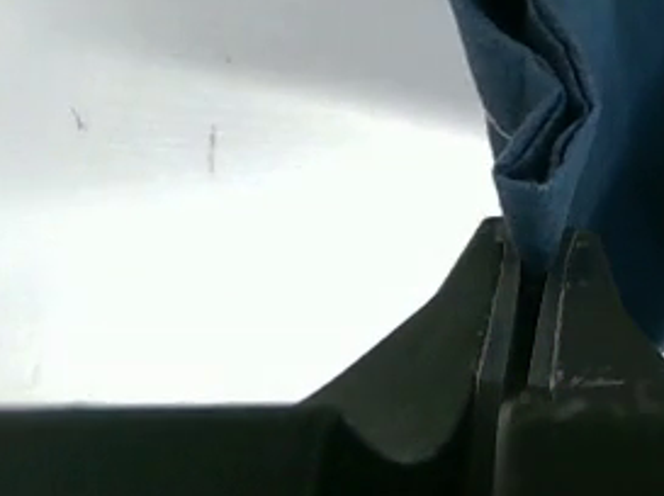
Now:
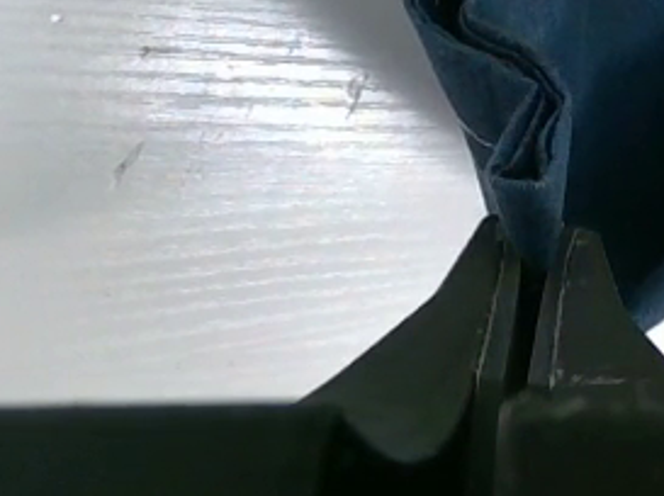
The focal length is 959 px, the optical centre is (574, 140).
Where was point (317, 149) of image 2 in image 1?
hidden
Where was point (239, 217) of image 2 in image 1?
out of view
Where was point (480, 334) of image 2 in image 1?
on the gripper
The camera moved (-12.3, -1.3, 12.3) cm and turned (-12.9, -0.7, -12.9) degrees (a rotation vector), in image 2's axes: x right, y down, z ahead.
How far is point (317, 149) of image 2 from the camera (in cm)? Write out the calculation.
In image 1: hidden, so can't triangulate
Estimated depth: about 21.5 cm
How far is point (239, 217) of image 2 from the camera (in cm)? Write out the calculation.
In image 1: out of view, so can't triangulate
Estimated depth: about 21.2 cm
